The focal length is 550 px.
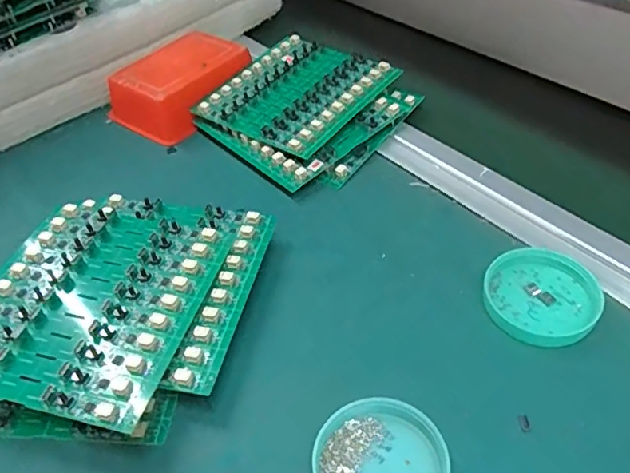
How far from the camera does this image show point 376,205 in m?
0.42

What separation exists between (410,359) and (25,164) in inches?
14.98

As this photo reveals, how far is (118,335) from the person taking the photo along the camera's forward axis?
0.31 metres

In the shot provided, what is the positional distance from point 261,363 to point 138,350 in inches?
2.77

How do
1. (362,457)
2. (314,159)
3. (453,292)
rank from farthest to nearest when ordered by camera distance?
(314,159), (453,292), (362,457)

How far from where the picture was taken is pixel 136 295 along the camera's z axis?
32.6cm

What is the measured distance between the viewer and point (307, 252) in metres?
0.39

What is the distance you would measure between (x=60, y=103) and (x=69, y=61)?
1.59 inches

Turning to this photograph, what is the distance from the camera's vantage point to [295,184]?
0.42 m

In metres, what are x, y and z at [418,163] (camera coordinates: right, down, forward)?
(0.083, -0.058, 0.443)

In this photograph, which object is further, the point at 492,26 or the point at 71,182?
the point at 492,26

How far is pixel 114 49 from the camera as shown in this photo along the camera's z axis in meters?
0.53

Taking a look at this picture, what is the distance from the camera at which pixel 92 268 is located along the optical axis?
1.141 feet

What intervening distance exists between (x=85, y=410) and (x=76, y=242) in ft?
0.41

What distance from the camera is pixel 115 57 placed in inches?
21.08

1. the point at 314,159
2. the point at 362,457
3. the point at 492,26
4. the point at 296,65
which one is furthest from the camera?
the point at 492,26

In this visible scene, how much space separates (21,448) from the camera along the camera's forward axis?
0.983 ft

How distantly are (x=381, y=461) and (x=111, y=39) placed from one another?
446 millimetres

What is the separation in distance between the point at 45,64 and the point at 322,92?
24.9 cm

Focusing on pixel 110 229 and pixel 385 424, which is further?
pixel 110 229

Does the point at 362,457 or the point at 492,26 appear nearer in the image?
the point at 362,457

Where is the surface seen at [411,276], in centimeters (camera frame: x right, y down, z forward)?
(6.4, 2.6, 36.6)

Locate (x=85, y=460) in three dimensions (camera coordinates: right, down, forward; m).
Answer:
(-0.121, 0.118, 0.293)
